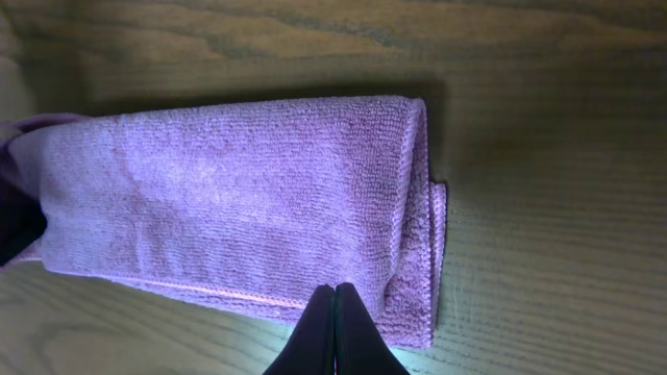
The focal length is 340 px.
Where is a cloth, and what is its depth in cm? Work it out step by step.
Location: (230, 204)
Opposite edges: (222, 105), (222, 309)
Apparent size = 309 - 105 = 204 px
Actual size ≈ 10.7 cm
Depth = focal length * actual size / apparent size = 340 * 10.7 / 204 = 17.8 cm
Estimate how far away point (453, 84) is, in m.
0.143
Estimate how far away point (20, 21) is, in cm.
23.5
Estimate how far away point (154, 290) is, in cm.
19.6
